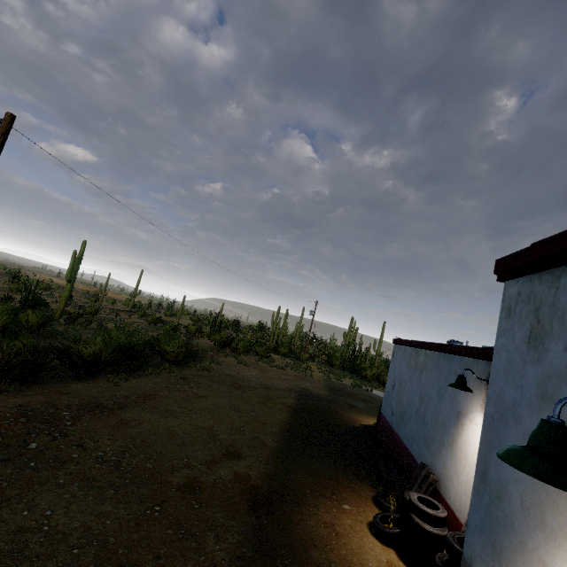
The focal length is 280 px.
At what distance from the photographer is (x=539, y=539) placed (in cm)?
206

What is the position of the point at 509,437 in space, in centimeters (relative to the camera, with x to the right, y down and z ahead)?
(207, 140, 259)

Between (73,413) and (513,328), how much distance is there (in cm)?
1010

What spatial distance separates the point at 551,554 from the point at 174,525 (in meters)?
5.10

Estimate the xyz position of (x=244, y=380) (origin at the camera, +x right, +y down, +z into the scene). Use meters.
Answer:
(-2.36, 5.82, 17.00)

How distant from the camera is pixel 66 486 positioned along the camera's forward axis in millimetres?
4973

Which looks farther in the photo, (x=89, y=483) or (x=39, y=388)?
(x=39, y=388)

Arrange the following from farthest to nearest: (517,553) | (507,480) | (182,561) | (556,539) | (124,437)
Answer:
(124,437) > (182,561) > (507,480) > (517,553) > (556,539)

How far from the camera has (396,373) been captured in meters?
12.1

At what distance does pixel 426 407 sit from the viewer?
27.3ft

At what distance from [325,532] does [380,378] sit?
30.7m

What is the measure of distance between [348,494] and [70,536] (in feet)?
19.0

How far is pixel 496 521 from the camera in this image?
2.51m

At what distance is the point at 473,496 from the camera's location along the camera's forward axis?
2.89 m

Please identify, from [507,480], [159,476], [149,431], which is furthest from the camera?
[149,431]

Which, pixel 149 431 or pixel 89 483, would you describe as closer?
pixel 89 483

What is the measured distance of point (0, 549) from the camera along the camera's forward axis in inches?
144

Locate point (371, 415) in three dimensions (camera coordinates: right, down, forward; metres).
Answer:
(5.03, 7.51, 16.19)

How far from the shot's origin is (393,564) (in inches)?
202

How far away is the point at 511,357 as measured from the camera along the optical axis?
2814 millimetres

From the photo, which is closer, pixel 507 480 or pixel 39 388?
pixel 507 480

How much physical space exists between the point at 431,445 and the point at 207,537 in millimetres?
5912

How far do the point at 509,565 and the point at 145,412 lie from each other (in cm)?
923
